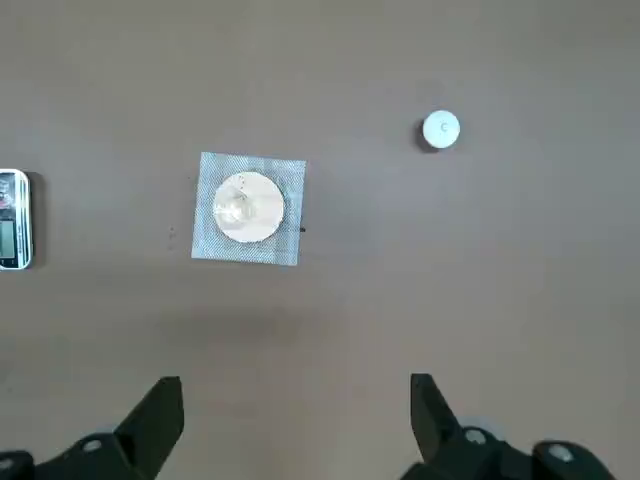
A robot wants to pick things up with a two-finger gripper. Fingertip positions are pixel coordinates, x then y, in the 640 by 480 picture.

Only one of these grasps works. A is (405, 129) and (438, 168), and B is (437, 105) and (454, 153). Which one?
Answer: B

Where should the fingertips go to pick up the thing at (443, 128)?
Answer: [[421, 114], [450, 152]]

